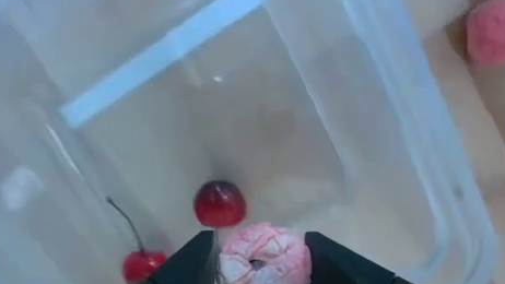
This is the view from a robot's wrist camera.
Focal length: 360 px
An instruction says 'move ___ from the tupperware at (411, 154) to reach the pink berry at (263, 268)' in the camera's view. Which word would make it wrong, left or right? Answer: Right.
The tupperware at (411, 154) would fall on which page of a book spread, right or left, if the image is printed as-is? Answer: Right.
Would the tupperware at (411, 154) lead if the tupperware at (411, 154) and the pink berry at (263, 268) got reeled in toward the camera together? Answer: No.
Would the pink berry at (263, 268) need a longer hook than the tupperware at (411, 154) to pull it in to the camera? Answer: No.
